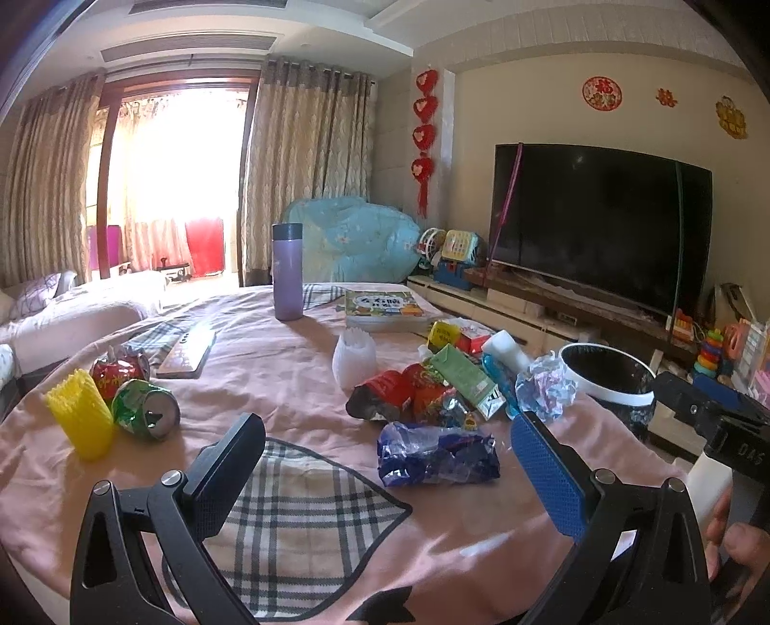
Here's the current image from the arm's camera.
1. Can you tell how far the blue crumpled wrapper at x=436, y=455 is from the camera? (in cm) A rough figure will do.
The depth is 23 centimetres.
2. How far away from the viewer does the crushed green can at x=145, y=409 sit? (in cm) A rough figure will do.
Looks like 23 centimetres.
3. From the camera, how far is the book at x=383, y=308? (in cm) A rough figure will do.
Around 64 centimetres.
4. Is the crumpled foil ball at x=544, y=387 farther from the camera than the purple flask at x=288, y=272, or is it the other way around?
That's the purple flask.
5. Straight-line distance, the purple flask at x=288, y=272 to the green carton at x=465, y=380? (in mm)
Roughly 428 millimetres.
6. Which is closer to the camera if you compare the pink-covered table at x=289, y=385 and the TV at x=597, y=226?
The pink-covered table, I think.
